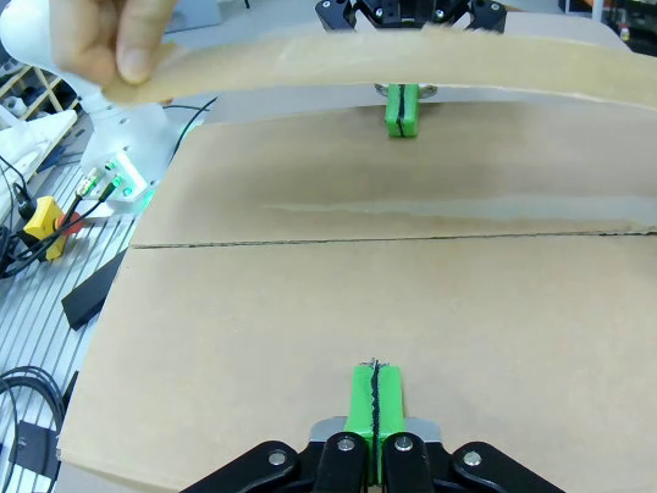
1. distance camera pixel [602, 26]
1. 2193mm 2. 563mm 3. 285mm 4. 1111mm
2
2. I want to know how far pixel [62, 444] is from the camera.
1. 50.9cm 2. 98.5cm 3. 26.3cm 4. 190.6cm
3
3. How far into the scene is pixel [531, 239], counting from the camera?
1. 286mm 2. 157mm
1
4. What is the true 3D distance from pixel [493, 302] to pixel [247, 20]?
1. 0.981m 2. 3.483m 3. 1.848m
2
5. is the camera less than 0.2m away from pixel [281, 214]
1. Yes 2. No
2
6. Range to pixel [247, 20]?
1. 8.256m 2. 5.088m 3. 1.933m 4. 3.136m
4
